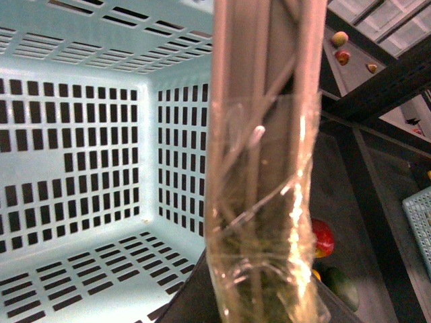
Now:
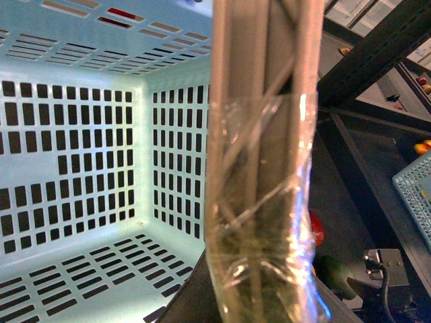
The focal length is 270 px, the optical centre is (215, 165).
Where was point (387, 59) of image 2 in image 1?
[418, 83]
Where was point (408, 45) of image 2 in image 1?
out of view
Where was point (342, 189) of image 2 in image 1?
[354, 205]
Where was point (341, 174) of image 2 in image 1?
[354, 190]
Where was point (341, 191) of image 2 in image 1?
[353, 207]
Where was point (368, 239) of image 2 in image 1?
[373, 258]
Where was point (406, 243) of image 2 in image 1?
[410, 267]
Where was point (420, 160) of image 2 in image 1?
out of view
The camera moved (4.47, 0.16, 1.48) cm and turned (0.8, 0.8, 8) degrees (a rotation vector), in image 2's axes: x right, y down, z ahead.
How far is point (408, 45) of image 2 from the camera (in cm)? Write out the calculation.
In image 1: out of view, so can't triangulate
Depth by eye ≈ 73.7 cm
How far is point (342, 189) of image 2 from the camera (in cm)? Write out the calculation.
In image 1: (354, 205)
Lens distortion: small
Without the rotation = (354, 205) rotated by (-0.8, -0.8, -8) degrees = (354, 189)
Shift in x = 354 - 342 = 12 px
Pixels from centre = 354 - 215 = 139 px
Depth = (focal length × move right - pixels from centre × move ahead) / shift = (270 × 4.47 - 139 × 1.48) / 12 = (1206.9 - 205.72) / 12 = 1001.18 / 12 = 83.4 cm
